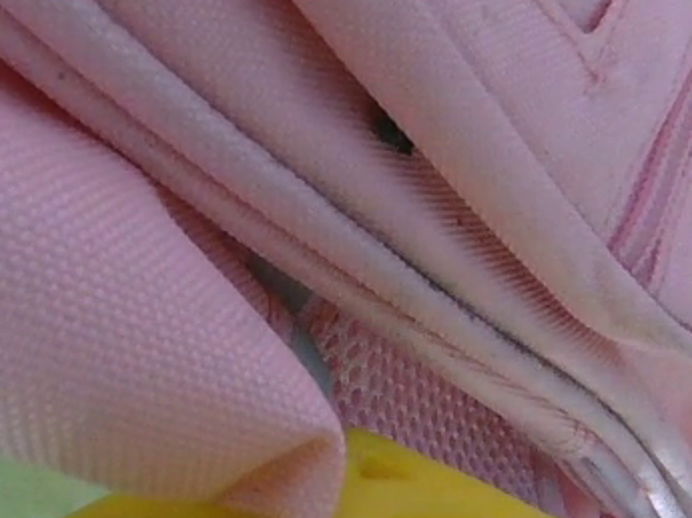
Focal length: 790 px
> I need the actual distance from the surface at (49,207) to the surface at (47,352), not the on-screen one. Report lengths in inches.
That's roughly 0.4 inches.
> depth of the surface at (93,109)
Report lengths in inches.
It's roughly 2.7 inches from the lens.
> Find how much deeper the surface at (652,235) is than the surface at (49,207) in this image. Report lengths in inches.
Roughly 2.4 inches farther from the camera.
